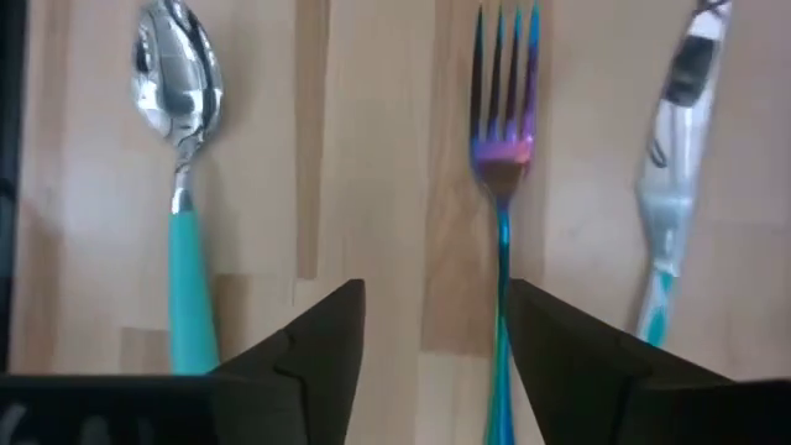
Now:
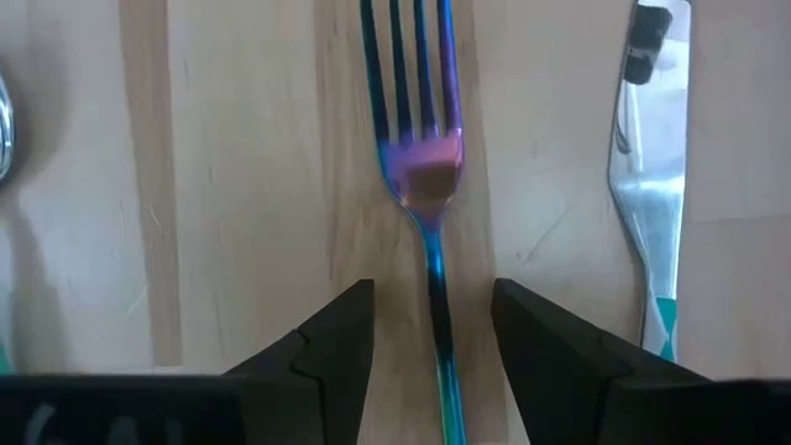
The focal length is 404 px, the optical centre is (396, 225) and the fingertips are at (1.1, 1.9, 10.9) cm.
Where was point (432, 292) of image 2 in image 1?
[499, 253]
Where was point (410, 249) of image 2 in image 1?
[486, 219]
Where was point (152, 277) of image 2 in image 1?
[300, 216]
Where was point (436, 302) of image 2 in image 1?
[502, 261]
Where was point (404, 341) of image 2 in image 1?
[475, 287]
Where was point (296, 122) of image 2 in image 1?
[413, 116]
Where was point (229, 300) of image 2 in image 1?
[352, 241]
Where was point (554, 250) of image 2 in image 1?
[590, 232]
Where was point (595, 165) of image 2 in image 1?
[629, 160]
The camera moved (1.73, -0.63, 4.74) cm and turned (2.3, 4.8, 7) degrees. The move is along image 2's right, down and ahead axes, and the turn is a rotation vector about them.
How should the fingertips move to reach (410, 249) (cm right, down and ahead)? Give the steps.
In image 1: (486, 219)
Lens distortion: small
Corrected for the turn = (486, 219) rotated by (-2.3, -4.8, -7) degrees = (451, 226)
Parallax in x = 451 - 410 = 41 px
Pixels from centre = 451 - 396 = 55 px
Depth = (focal length * move right - pixels from centre * move ahead) / parallax = (404 * 1.73 - 55 * 4.74) / 41 = (698.92 - 260.7) / 41 = 438.22 / 41 = 10.7 cm
Right of the camera = (x - centre x) * depth / focal length = (410 - 396) * 10.7 / 404 = 0.4 cm
Down from the camera = (y - centre y) * depth / focal length = (249 - 225) * 10.7 / 404 = 0.6 cm
Offset = (right, down, depth) - fingertips = (0.4, 0.6, 10.7) - (1.1, 1.9, 10.9) = (-0.7, -1.3, -0.2) cm
Between the fingers? maybe
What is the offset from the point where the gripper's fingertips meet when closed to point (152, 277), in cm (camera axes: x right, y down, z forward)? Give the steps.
In image 1: (300, 216)
Lens distortion: small
Corrected for the turn = (300, 216) rotated by (-2.3, -4.8, -7) degrees = (264, 246)
Parallax in x = 264 - 152 = 112 px
Pixels from centre = 264 - 396 = -132 px
Depth = (focal length * move right - pixels from centre * move ahead) / parallax = (404 * 1.73 - (-132) * 4.74) / 112 = (698.92 - (-625.68)) / 112 = 1324.6 / 112 = 11.8 cm
Right of the camera = (x - centre x) * depth / focal length = (152 - 396) * 11.8 / 404 = -7.1 cm
Down from the camera = (y - centre y) * depth / focal length = (277 - 225) * 11.8 / 404 = 1.5 cm
Offset = (right, down, depth) - fingertips = (-7.1, 1.5, 11.8) - (1.1, 1.9, 10.9) = (-8.2, -0.4, 0.9) cm
Between the fingers? no
